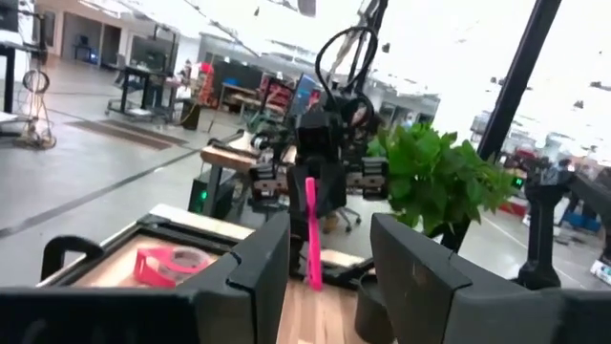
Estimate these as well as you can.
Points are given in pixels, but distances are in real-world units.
### Measure the spot at pixel (312, 138) to the spot at pixel (54, 177), straight line. Reply in plain English.
A string stretched from the spot at pixel (312, 138) to the spot at pixel (54, 177) would measure 3.36 metres.

### From the camera, how far is the spot at pixel (589, 90)? Reply in plain English.
Relative to the camera, the spot at pixel (589, 90) sits at a depth of 4.32 metres.

### Give me the range from the camera to the spot at pixel (312, 138). Reply in plain English.
The spot at pixel (312, 138) sits 0.42 metres from the camera.

